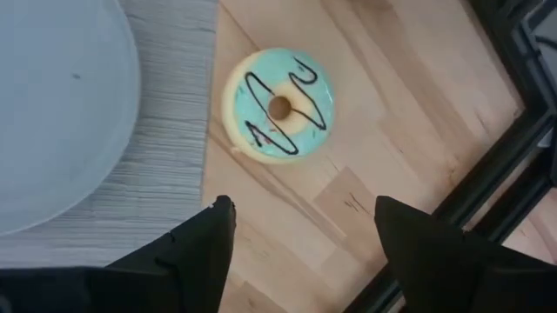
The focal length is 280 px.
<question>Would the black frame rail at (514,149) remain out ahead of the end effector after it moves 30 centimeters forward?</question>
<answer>no</answer>
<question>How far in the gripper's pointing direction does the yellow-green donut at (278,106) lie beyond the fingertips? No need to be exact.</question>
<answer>10 centimeters</answer>
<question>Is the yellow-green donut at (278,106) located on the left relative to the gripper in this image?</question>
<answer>yes</answer>
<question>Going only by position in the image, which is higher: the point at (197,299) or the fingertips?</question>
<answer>the fingertips</answer>
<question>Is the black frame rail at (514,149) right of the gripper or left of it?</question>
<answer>right</answer>
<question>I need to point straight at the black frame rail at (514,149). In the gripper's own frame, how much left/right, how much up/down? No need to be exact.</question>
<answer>right: 21 centimeters; down: 3 centimeters</answer>
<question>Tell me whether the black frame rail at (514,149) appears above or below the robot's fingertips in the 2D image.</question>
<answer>above</answer>
